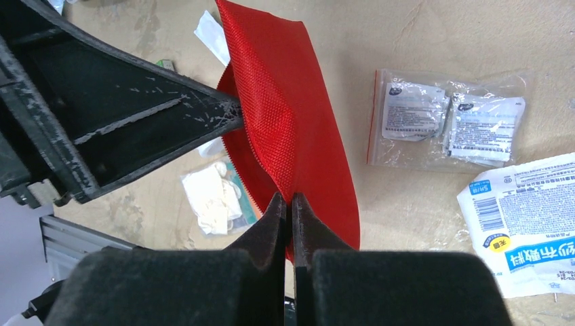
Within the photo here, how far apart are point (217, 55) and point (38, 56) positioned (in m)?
0.243

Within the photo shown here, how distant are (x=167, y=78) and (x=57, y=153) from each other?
5.4cm

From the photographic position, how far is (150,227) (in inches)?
17.90

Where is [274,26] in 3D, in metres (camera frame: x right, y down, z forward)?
(-0.009, -0.068, 0.142)

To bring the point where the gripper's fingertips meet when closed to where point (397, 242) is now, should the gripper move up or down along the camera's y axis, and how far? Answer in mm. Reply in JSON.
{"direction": "down", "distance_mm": 61}

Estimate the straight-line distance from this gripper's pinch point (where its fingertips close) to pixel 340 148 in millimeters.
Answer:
64

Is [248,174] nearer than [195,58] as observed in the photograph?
Yes

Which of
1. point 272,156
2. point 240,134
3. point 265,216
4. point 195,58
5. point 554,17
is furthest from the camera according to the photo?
point 195,58

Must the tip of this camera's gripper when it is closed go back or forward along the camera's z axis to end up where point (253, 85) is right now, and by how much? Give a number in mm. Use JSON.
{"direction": "back", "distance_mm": 20}

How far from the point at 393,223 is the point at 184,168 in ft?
0.906

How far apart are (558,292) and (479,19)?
9.06 inches

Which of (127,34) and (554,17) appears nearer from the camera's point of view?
(554,17)

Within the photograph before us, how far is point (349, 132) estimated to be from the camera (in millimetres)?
297

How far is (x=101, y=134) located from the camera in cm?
12.6

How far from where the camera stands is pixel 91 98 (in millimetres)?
123

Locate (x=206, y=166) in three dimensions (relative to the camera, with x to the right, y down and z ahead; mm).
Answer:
(-111, -2, 378)

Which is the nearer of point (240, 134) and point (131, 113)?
point (131, 113)

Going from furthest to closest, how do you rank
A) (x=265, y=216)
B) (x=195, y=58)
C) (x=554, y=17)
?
(x=195, y=58)
(x=554, y=17)
(x=265, y=216)

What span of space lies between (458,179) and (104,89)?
27.1 cm

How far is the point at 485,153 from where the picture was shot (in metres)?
0.241

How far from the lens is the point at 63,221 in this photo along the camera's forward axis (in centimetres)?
56.2

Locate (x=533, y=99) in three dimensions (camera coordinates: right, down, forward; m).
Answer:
(0.191, -0.054, 0.230)

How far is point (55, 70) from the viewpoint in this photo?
0.381ft

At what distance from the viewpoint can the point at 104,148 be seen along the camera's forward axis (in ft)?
0.417

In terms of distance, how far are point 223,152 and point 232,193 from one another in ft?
0.173

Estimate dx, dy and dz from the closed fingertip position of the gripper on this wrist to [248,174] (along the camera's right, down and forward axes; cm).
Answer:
(-2.6, -1.1, 3.1)

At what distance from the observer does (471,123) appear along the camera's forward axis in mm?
240
